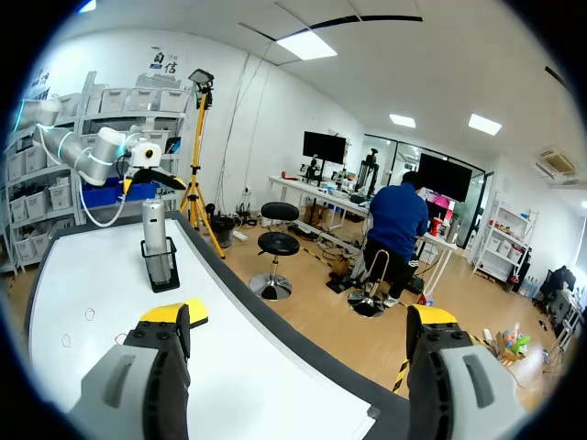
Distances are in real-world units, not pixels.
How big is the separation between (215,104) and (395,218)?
8.443ft

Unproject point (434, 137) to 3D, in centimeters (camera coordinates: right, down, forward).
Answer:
(358.7, -228.7, 379.2)

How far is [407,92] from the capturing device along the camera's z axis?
88.49 inches

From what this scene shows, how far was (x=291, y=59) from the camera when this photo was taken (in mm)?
2179

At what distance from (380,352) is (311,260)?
51.86 inches

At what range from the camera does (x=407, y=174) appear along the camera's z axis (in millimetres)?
1390

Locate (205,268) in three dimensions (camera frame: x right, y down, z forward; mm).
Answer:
(-244, 115, 462)

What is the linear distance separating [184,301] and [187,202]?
184.0cm

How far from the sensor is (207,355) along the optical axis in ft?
0.787

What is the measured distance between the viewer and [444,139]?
356.1cm

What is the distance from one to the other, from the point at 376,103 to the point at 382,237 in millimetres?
3402

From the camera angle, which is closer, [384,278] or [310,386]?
[310,386]

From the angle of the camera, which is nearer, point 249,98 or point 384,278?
point 384,278

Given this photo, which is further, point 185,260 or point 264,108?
point 264,108

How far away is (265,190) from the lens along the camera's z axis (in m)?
3.346

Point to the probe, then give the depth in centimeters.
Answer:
[154,225], 31.1 centimeters

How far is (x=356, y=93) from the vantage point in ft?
10.125

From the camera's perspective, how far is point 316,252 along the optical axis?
7.958 feet
